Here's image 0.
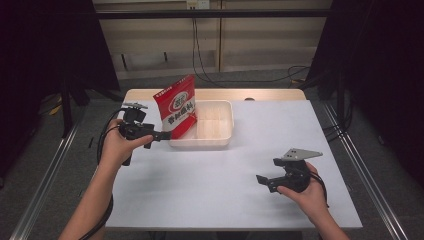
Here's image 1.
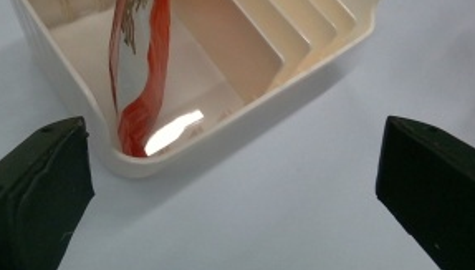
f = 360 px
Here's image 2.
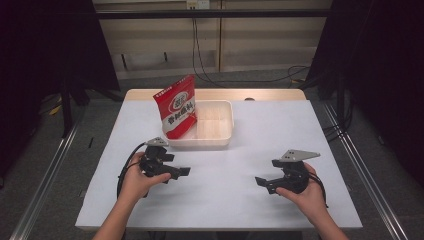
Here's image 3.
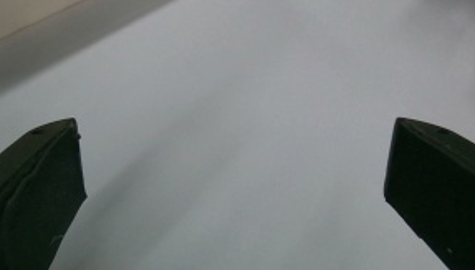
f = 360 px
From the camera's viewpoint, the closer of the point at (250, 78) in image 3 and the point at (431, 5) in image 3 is the point at (250, 78) in image 3.
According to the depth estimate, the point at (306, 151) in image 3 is 18 centimeters from the camera.
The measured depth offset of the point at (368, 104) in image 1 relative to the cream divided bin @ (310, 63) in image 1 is 7 centimeters.
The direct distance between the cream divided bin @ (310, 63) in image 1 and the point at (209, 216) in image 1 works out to 12 centimeters.
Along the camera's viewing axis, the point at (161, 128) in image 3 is 15 centimeters out.
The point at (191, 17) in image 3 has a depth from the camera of 19 centimeters.
